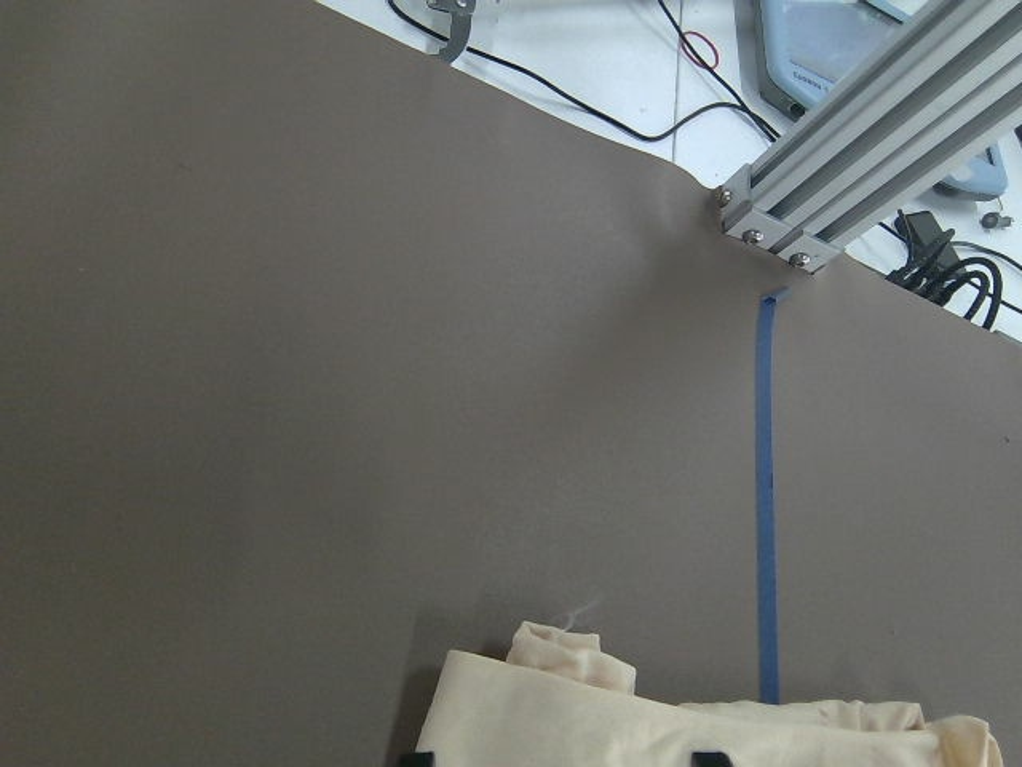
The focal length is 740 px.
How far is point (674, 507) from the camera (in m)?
0.32
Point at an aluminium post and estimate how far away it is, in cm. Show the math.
Position in the image: (863, 144)
Edges: (843, 79), (929, 186)
Span in the image = √((929 - 843)² + (186 - 79)²) = 137 px
Physical span ≈ 6.6 cm
Distance = focal length · physical span / span in the image = 740 · 6.6 / 137 = 35.6 cm
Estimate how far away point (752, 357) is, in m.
0.38
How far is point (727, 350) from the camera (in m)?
0.37
